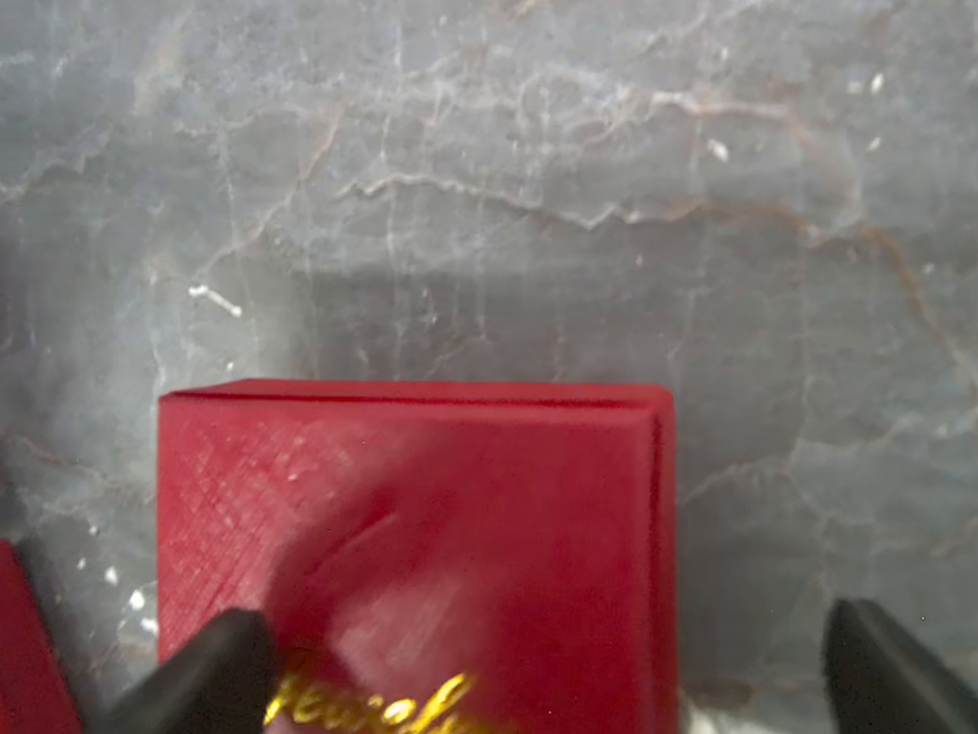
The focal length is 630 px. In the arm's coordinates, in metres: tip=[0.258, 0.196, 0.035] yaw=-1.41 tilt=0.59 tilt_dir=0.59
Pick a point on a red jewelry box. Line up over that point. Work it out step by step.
Red jewelry box: pixel (445, 496)
Where the gripper would land: (552, 636)
Gap right in the picture ≈ -0.013 m
Gap up in the picture ≈ 0.020 m
Picture right, in the arm's axes = (cos(yaw), sin(yaw)) = (cos(-1.41), sin(-1.41)) = (0.160, -0.987)
Picture up, in the arm's axes = (-sin(yaw), cos(yaw)) = (0.987, 0.160)
Move = gap right × picture right + gap up × picture up = -0.013 × (0.160, -0.987) + 0.020 × (0.987, 0.160) = (0.018, 0.016) m
Target = tip + move = (0.258, 0.196) + (0.018, 0.016) = (0.276, 0.212) m
Distance to move = √(0.018² + 0.016²) = 0.024 m
Lined up to begin with (within 0.02 m)? 0.024 ≥ 0.02, so no
